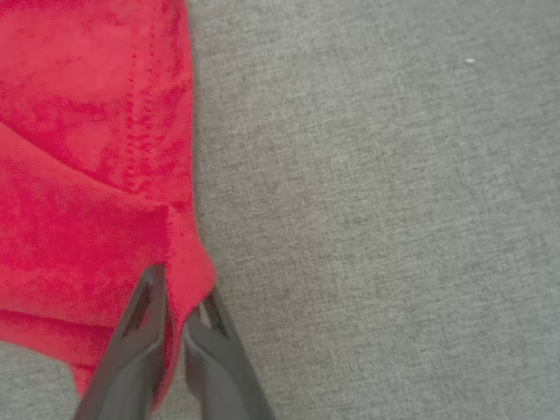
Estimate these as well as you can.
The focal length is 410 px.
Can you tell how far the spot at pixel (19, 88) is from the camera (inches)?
Roughly 5.1in from the viewpoint.
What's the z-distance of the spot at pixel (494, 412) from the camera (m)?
Maybe 0.123m.
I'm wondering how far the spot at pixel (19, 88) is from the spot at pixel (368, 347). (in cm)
Roughly 14.1cm in a straight line.
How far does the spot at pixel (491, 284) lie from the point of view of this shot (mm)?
The spot at pixel (491, 284) sits about 130mm away.
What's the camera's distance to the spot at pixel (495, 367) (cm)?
I'd estimate 12.5cm.
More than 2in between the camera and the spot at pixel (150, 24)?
Yep
